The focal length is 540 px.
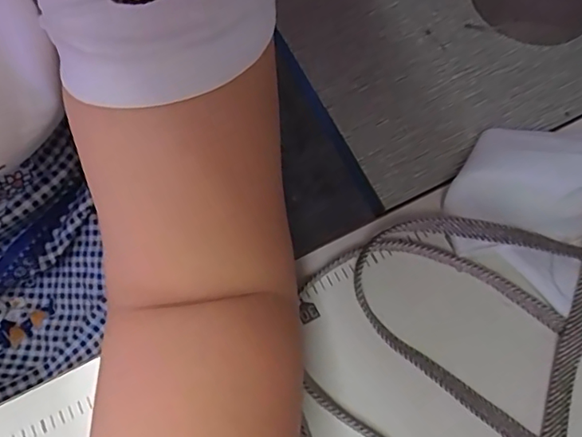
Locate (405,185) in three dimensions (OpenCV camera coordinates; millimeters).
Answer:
(72, -21, 340)

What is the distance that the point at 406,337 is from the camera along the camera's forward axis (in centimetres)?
30.4

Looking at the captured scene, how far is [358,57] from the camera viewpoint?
0.372m

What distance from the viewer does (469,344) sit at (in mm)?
301

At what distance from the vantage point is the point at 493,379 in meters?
0.295

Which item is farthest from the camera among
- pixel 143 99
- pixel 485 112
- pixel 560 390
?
pixel 485 112

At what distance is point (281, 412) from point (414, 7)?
0.985 ft

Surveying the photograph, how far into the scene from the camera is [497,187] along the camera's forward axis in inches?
12.85

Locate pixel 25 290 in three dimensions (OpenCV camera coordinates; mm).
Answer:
(-231, 63, 477)

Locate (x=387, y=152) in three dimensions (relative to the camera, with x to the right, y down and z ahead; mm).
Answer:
(62, -43, 350)

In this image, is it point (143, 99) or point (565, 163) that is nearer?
point (143, 99)

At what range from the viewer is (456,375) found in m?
0.298

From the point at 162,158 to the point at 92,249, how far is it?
0.278 m

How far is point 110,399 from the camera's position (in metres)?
0.224

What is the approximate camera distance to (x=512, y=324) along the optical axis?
30.5 cm

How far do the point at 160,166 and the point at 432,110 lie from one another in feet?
0.721

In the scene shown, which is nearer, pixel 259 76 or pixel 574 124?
pixel 259 76

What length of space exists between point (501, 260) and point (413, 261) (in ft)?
0.163

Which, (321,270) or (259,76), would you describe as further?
(321,270)

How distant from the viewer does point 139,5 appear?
0.551 feet

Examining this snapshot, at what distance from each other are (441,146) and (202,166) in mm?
192

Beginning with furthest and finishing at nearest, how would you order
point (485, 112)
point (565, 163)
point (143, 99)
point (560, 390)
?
point (485, 112), point (565, 163), point (560, 390), point (143, 99)

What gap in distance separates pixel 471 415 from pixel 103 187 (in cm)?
21.8
